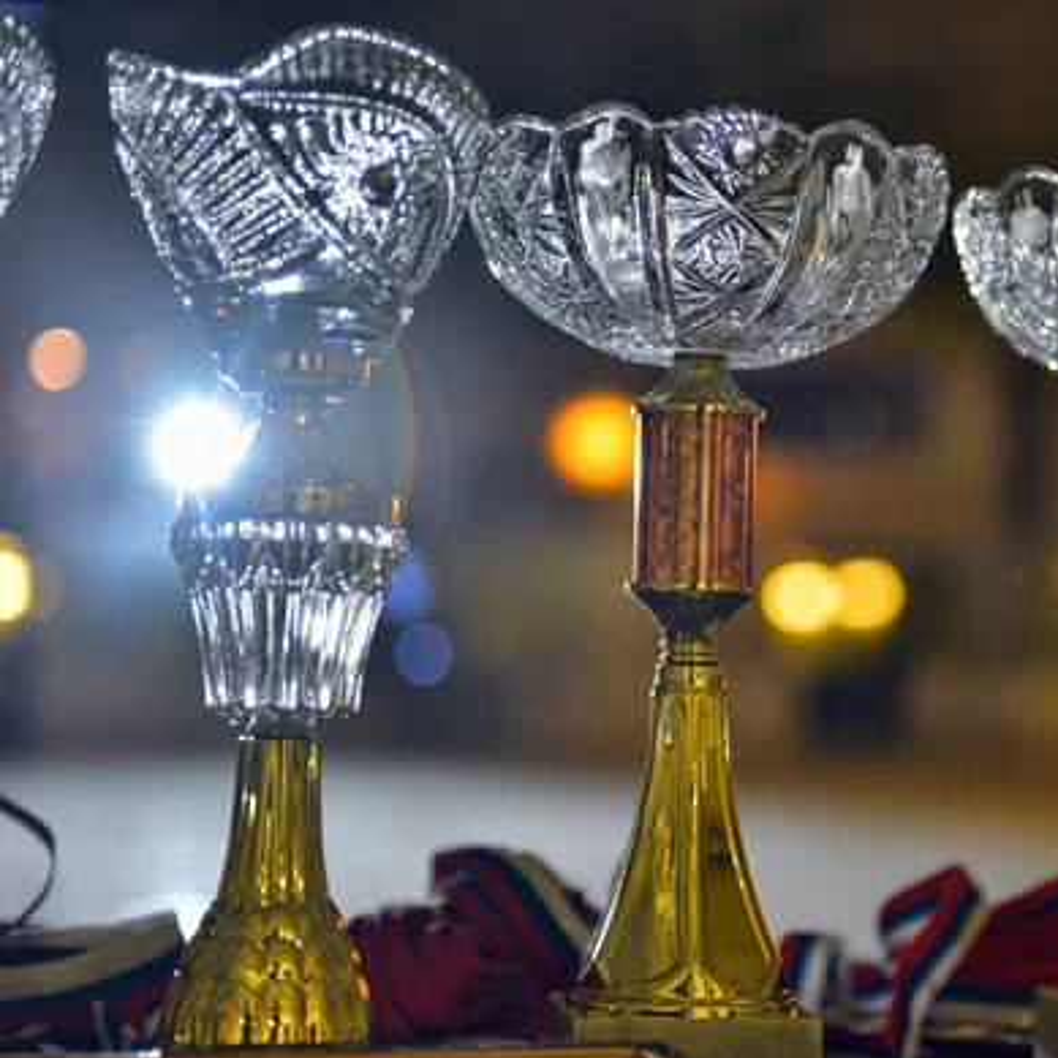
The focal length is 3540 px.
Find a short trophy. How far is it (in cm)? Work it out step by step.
Position in the image: (289, 526)
Edge pixels: (265, 1040), (305, 36)
Apparent size = sqrt((305 - 265)^2 + (1040 - 36)^2) = 1005 px
True size: about 32.3 cm
Depth = focal length * true size / apparent size = 3540 * 32.3 / 1005 = 113.8 cm
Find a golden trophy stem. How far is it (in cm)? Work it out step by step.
Position in the image: (686, 781)
Edge pixels: (681, 1015), (697, 357)
Apparent size = sqrt((697 - 681)^2 + (1015 - 357)^2) = 658 px
True size: about 22.3 cm
Depth = focal length * true size / apparent size = 3540 * 22.3 / 658 = 120.0 cm
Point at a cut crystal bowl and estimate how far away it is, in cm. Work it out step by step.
Position in the image: (705, 232)
Edge pixels: (471, 216), (934, 237)
Apparent size = sqrt((934 - 471)^2 + (237 - 216)^2) = 463 px
True size: about 15.6 cm
Depth = focal length * true size / apparent size = 3540 * 15.6 / 463 = 119.3 cm
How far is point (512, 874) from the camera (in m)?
1.348
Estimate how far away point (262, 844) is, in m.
1.145
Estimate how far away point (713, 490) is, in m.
1.198
